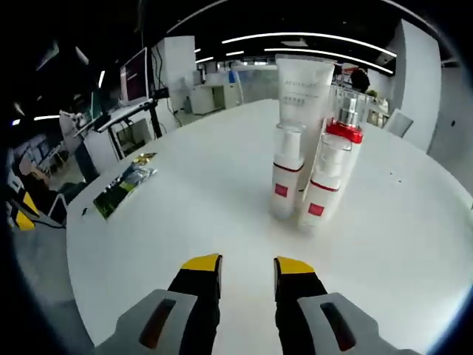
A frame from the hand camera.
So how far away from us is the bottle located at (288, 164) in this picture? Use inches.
about 5.7 inches
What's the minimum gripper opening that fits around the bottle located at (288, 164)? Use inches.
about 1.1 inches
